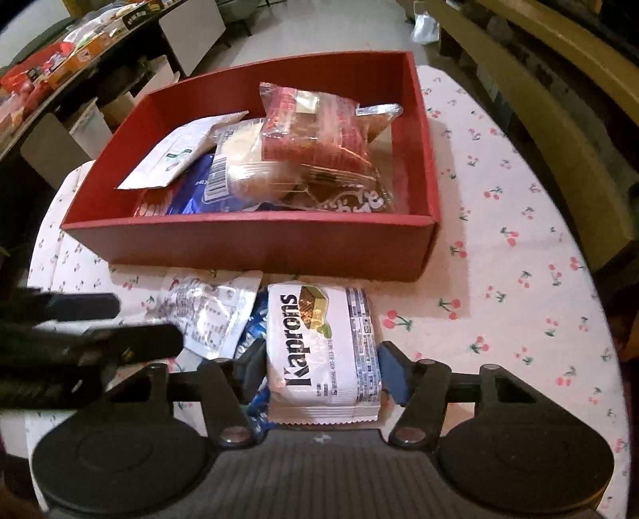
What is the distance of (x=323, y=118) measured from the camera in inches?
6.36

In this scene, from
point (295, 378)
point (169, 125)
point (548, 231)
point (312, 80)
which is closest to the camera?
point (295, 378)

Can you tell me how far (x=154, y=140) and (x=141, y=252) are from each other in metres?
0.161

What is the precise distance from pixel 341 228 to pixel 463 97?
0.872 ft

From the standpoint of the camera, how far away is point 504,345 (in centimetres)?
16.1

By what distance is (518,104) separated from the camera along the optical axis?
253 mm

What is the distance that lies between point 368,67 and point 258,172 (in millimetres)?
152

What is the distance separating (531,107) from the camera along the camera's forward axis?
0.227 meters

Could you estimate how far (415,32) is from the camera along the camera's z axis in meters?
0.626

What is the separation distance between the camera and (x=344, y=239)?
0.150 metres

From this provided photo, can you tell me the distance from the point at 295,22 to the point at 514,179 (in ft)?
5.551

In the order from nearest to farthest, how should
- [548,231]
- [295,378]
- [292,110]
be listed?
[295,378] < [292,110] < [548,231]

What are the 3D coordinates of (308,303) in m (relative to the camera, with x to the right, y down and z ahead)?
(-0.005, 0.013, 0.147)

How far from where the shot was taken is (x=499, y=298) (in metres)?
0.174

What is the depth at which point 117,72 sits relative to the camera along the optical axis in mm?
590

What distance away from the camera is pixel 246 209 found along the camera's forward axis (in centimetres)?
18.1

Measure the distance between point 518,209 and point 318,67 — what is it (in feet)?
0.697

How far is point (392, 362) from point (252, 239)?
0.099m

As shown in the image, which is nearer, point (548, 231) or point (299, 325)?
point (299, 325)

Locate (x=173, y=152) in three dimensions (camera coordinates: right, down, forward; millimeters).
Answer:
(-131, -112, 229)

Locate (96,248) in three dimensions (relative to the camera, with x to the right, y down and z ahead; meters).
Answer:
(-0.199, -0.026, 0.210)

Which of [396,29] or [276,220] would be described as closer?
[276,220]
